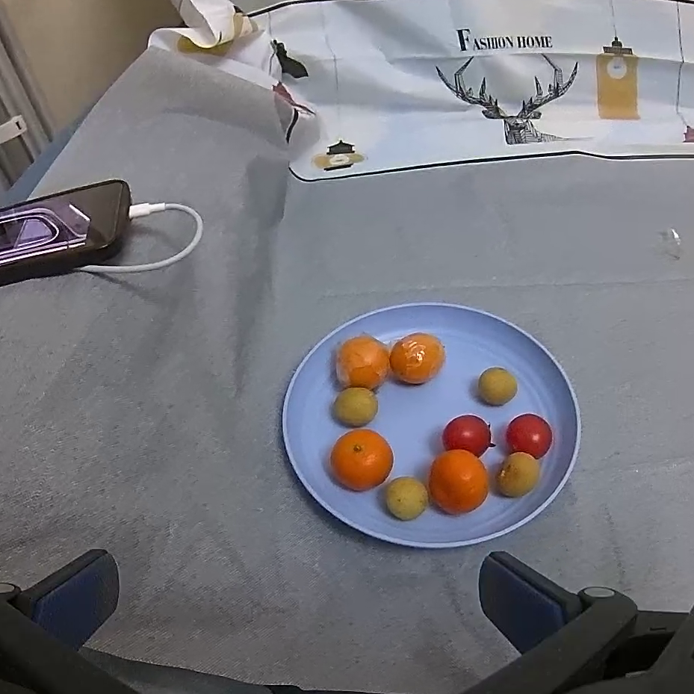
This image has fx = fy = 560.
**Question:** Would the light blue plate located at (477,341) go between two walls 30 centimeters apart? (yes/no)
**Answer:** Yes.

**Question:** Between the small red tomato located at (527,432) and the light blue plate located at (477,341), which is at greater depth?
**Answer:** light blue plate

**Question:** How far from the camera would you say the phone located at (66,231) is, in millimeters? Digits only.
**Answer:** 298

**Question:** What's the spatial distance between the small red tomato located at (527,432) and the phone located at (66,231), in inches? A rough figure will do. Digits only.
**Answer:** 12

